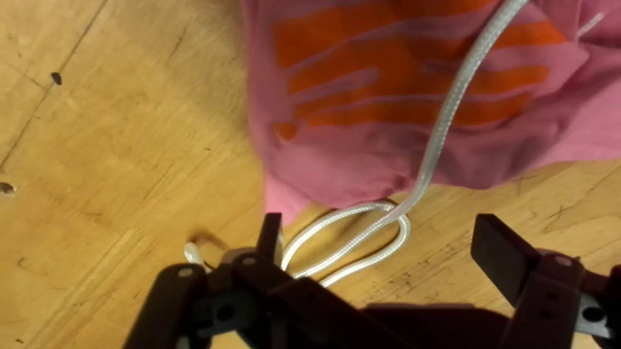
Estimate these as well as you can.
viewer distance to the pink cloth at 398,97: 15.4 centimetres
measured distance the spot at pixel 332,113 to the pink cloth at 398,97: 2.9 centimetres
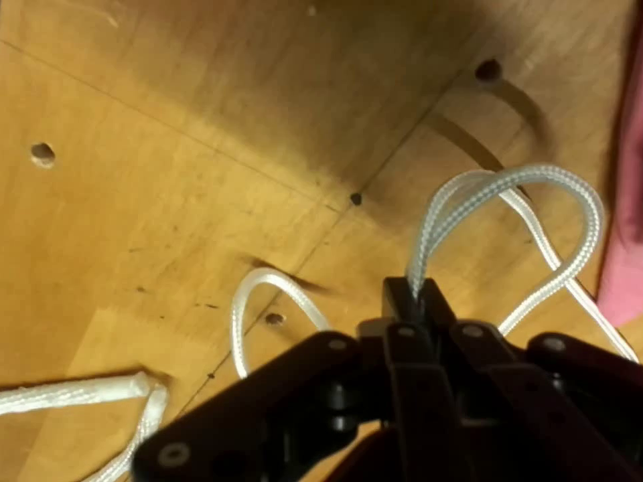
viewer distance to the spot at pixel 160,106: 18.4 centimetres
measured distance the spot at pixel 38,315 to the spot at pixel 17,444: 17.1 centimetres
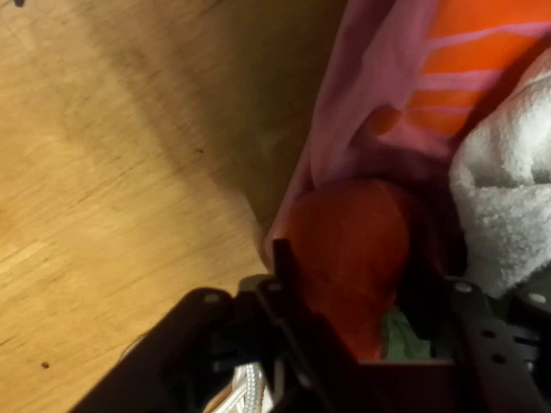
viewer distance to the orange-red fabric bulge at 348,227: 14.3 centimetres
measured distance the spot at pixel 237,376 to the orange-red fabric bulge at 348,227: 13.3 centimetres
